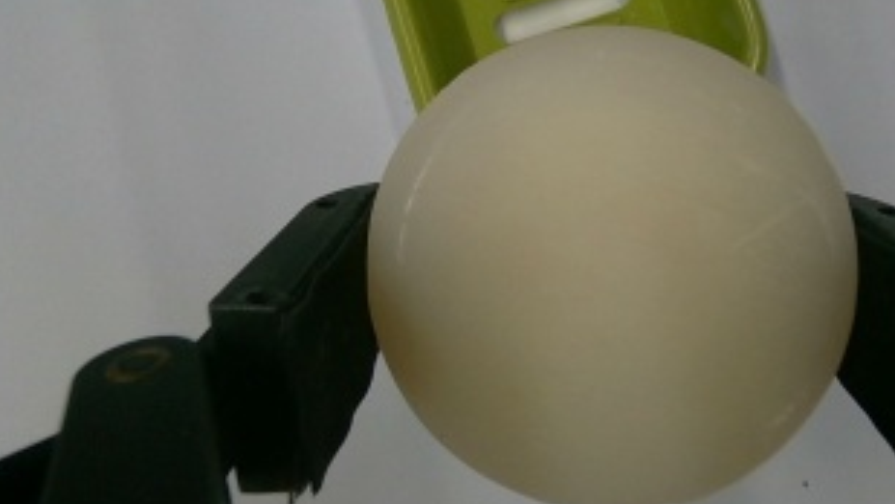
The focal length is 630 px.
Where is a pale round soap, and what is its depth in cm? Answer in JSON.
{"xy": [615, 238], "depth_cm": 7.4}
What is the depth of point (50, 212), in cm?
20.2
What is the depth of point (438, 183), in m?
0.077
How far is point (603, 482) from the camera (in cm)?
7.8
